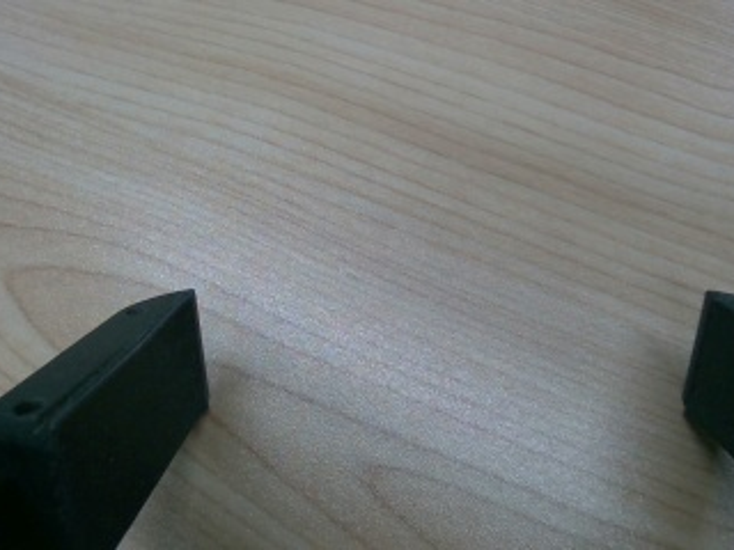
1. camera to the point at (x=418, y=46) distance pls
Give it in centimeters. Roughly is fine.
Depth: 14 cm.
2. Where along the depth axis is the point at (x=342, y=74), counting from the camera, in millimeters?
It's 136 mm away.
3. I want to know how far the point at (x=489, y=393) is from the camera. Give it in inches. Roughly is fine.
It's about 4 in away.
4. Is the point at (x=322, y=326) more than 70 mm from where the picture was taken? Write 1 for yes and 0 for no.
1
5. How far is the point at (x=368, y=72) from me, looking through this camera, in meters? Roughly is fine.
Roughly 0.14 m from the viewpoint.
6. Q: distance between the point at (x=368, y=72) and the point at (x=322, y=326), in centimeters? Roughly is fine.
Approximately 7 cm.
